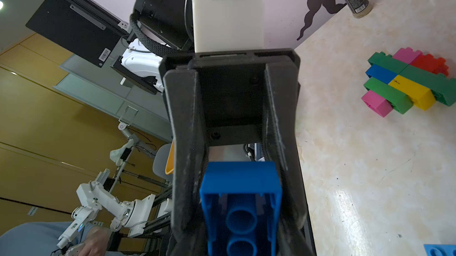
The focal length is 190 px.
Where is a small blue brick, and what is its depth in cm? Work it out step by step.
Pixel: (376, 71)
Opposite edges: (368, 69), (392, 79)
Size in the image = √((392 - 368)² + (79 - 69)²) = 26 px
Real size ≈ 4.3 cm
Distance = focal length × real size / size in the image = 190 × 4.3 / 26 = 31.4 cm
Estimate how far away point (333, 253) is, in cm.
27.6
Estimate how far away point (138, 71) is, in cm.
36.8
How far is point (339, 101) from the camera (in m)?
0.397
